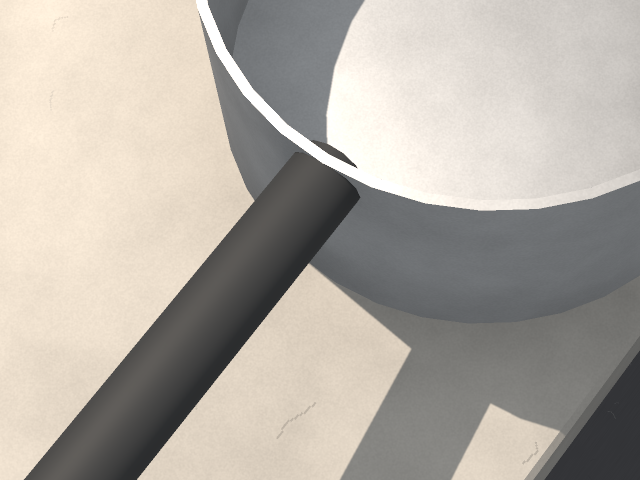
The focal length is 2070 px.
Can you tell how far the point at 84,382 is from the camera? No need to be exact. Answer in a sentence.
From the viewpoint of this photo, the point at 84,382 is 25 inches away.
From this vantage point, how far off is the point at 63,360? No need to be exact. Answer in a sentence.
The range from the camera to the point at 63,360 is 25 inches.
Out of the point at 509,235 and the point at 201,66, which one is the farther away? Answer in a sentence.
Ranking the point at 509,235 and the point at 201,66 by depth, the farther comes out as the point at 201,66.
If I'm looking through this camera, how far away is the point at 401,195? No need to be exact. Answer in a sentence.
The picture puts the point at 401,195 at a depth of 21 inches.
